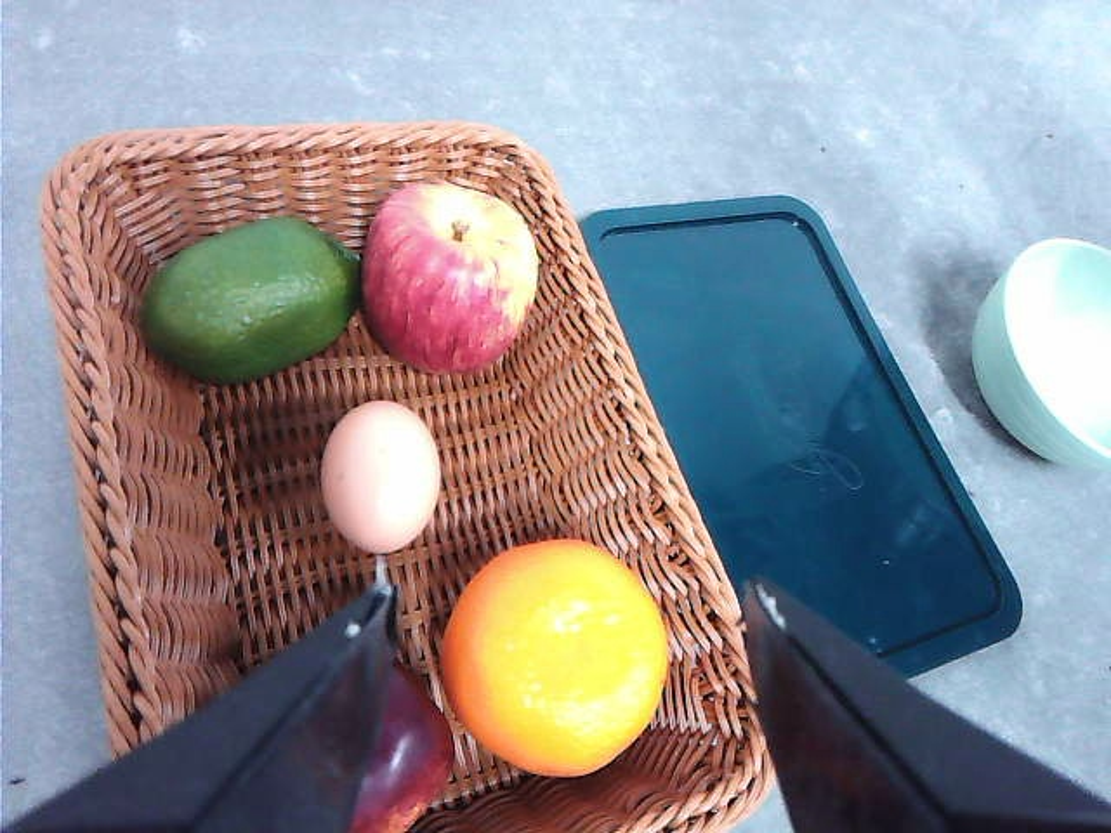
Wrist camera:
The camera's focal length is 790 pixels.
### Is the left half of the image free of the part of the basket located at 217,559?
no

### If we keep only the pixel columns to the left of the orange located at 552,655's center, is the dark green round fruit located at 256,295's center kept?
yes

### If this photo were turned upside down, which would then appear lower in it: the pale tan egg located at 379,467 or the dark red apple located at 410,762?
the pale tan egg

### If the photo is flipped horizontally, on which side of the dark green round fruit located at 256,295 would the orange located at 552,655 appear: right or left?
left

